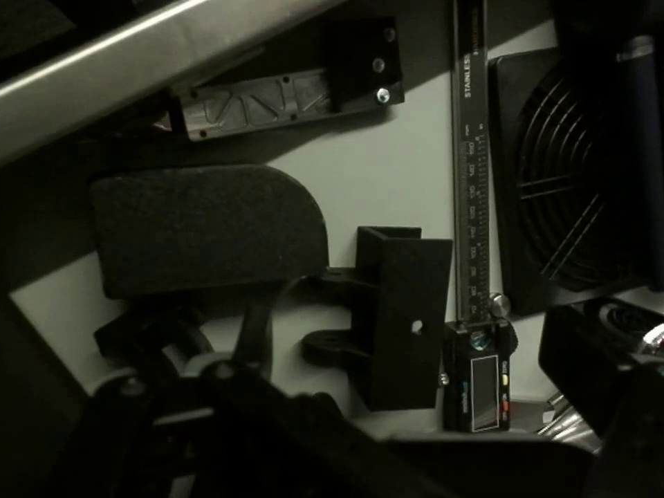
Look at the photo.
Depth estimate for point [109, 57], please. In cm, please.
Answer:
13.8 cm.
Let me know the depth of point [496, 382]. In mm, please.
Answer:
264 mm.
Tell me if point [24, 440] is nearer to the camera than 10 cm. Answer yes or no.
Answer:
No.
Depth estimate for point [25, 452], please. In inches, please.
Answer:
7.9 in.
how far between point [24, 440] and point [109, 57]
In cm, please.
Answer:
15.8 cm.
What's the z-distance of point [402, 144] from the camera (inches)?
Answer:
9.5 in.
